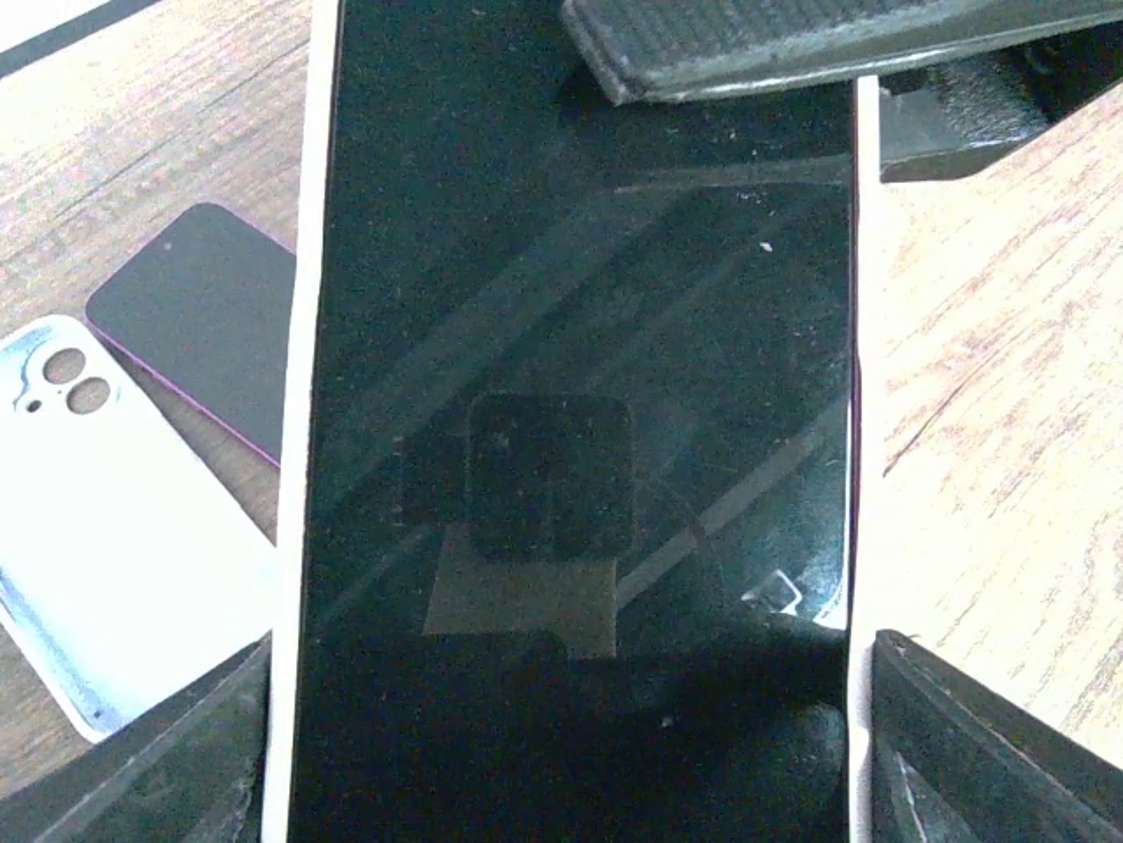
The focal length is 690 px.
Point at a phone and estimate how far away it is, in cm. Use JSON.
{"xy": [583, 294], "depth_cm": 8.4}
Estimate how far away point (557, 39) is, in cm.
8.4
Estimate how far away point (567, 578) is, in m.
0.08
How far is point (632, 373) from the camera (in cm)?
8.4
